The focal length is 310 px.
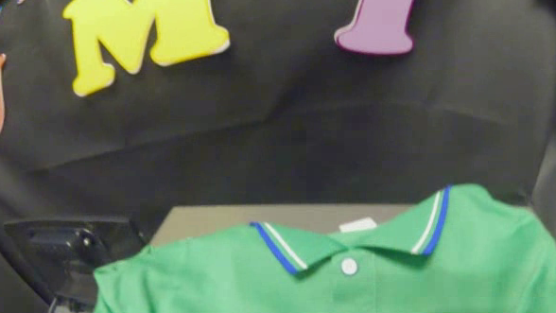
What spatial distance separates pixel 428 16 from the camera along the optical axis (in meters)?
0.466

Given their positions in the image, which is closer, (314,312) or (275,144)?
(314,312)

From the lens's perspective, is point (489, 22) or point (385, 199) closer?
point (489, 22)

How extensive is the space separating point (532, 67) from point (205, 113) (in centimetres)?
66.7

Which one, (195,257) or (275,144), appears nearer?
(195,257)

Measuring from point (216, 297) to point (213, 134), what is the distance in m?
0.521

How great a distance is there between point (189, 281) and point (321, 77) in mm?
495

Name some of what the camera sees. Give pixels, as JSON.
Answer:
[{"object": "table", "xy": [203, 221]}]

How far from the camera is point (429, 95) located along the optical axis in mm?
543

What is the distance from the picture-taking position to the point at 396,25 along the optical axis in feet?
1.625

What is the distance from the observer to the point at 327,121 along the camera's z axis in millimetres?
618

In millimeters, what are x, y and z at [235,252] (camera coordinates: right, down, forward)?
(-30, 70, 190)

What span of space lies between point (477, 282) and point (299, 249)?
110mm

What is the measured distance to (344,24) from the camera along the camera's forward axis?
51.7 cm

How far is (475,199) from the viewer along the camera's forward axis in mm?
185

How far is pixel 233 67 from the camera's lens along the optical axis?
58.1 cm

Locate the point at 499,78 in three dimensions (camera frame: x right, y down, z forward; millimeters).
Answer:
(399, -210, 462)

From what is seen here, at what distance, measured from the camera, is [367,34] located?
517 millimetres
